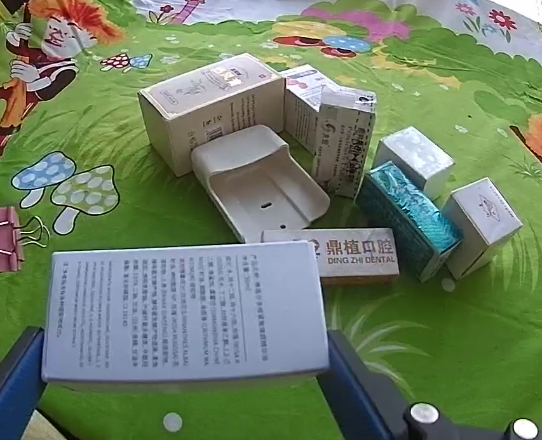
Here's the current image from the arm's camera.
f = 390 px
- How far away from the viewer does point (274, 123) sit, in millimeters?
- Depth: 298 millimeters.
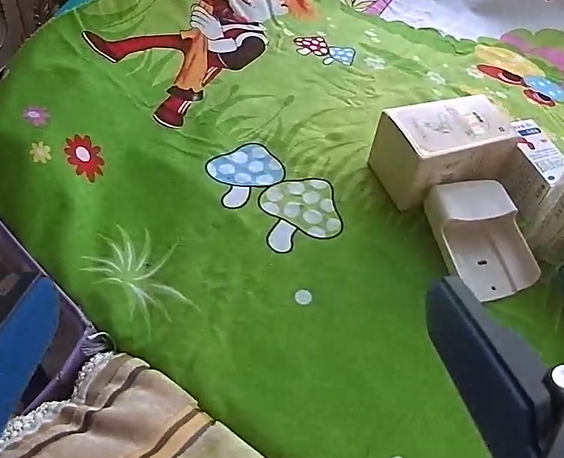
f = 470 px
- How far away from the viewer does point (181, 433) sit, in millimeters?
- Depth: 189 millimeters.
